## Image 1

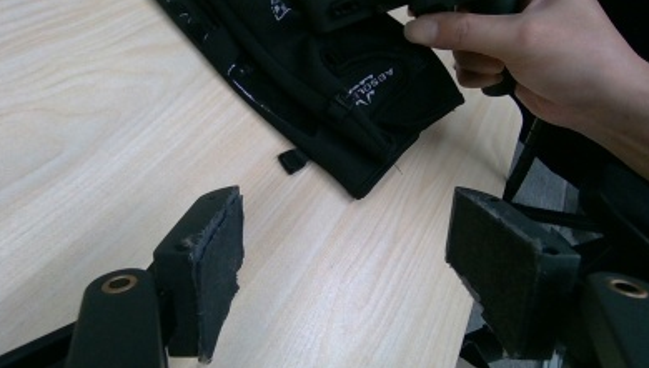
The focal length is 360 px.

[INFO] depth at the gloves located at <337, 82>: 22.3cm.
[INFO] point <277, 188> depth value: 20.4cm.
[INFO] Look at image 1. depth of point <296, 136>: 22.0cm.
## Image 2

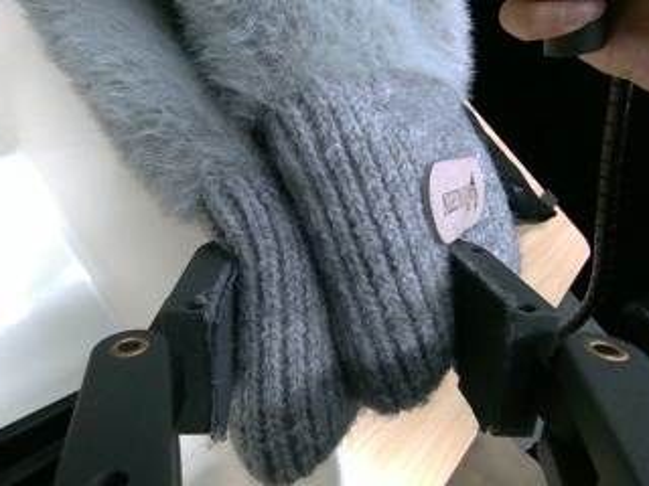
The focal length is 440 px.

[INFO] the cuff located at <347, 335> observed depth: 8.5cm.
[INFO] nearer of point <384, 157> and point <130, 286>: Point <384, 157>.
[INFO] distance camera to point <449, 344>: 8.9cm.
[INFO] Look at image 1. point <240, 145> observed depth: 20.5cm.
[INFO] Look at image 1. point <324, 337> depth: 17.9cm.
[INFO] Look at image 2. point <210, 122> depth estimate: 9.0cm.
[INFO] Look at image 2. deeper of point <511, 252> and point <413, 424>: Point <413, 424>.
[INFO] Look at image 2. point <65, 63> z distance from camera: 8.7cm.
